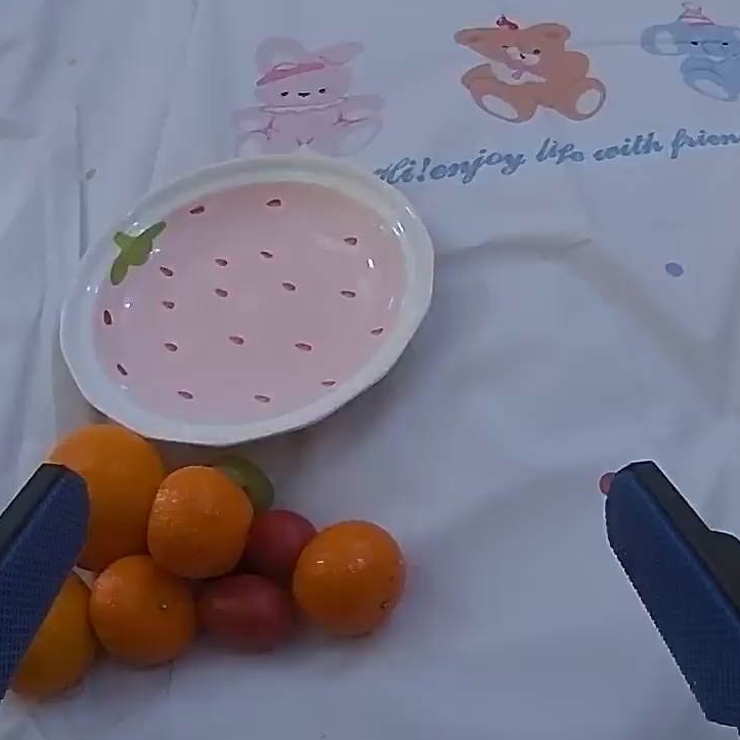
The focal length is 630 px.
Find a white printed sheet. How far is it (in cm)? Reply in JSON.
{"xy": [680, 325], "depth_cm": 28.0}
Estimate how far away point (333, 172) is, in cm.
37.7
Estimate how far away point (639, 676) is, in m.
0.173
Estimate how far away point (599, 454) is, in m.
0.245
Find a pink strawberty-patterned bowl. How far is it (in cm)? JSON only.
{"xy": [248, 298], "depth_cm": 34.8}
